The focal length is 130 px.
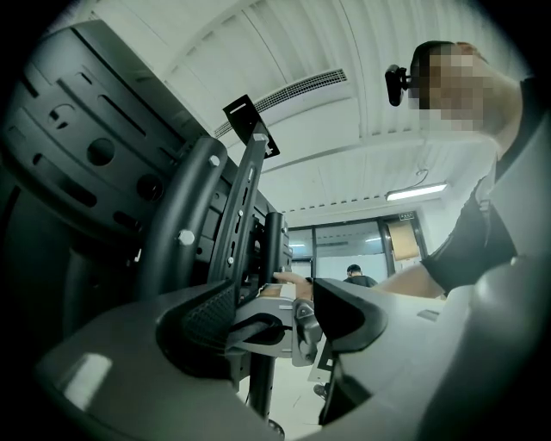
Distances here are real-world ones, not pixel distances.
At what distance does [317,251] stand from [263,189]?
1.975 meters

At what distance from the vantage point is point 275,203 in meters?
3.091

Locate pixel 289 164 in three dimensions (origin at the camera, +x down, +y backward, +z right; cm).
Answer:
(-73.6, -167.6, 20.7)

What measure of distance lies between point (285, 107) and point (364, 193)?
7.641 ft

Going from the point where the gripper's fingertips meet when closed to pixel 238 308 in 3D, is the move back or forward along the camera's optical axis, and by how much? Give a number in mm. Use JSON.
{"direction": "forward", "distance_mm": 29}

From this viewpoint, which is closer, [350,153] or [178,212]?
[178,212]

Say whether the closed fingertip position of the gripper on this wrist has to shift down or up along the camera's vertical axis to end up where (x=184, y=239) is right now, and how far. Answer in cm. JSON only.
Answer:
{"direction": "up", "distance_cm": 3.6}

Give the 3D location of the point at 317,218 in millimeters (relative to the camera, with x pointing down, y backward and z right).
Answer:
(-3, -3127, 1060)

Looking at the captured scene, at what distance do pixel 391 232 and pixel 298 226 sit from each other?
2.355 m

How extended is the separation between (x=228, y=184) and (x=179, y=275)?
0.312 metres

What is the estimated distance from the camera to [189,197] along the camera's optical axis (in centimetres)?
11.2

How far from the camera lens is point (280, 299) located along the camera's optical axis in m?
0.136

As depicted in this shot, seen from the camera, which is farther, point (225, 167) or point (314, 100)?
point (314, 100)

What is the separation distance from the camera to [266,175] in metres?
2.146

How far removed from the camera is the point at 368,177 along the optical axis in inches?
76.89

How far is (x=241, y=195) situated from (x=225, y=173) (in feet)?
0.507

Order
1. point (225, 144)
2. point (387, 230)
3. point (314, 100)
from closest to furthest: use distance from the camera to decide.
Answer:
point (314, 100) → point (225, 144) → point (387, 230)

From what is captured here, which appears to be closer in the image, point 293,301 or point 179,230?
point 179,230

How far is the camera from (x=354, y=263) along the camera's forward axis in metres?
2.601

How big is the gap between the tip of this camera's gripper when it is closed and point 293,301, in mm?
50

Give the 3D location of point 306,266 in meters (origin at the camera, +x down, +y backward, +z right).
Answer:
(1.182, -3.031, 0.776)

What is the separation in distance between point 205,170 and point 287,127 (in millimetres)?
1300

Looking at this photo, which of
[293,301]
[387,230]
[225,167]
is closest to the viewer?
[293,301]

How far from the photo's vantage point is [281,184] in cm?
241.3

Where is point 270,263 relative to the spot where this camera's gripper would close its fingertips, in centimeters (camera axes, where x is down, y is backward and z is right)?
(4.3, -15.7, -1.6)

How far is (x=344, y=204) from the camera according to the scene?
278.4 centimetres

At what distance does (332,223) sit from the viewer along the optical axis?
10.620 feet
